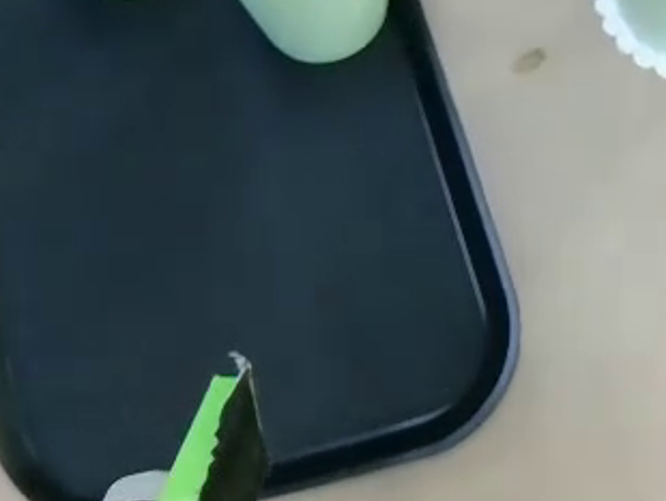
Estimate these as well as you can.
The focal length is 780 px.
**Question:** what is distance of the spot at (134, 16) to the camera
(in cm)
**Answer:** ~40.0cm

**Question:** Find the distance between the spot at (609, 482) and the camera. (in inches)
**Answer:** ~12.9in

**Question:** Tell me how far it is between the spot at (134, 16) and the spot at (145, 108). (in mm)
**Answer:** ~55mm

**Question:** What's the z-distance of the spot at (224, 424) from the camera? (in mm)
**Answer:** ~132mm

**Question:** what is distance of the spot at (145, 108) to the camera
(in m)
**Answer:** ~0.389m

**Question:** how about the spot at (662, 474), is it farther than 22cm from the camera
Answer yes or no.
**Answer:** Yes

